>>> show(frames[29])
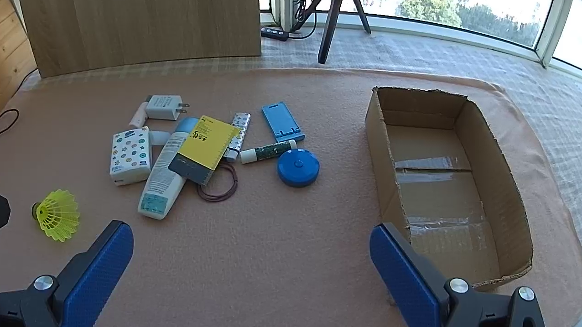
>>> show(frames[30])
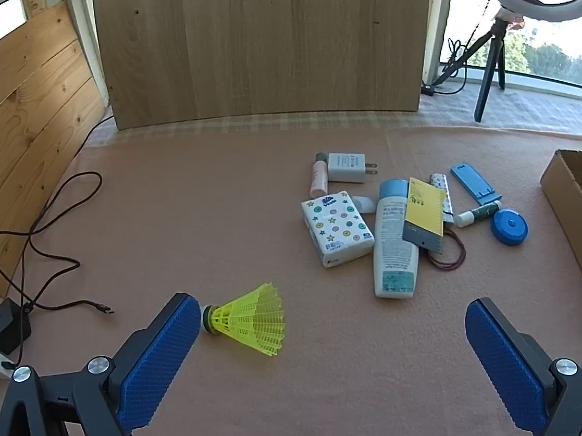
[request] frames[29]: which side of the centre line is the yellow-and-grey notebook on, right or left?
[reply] left
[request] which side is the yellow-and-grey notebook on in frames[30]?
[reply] right
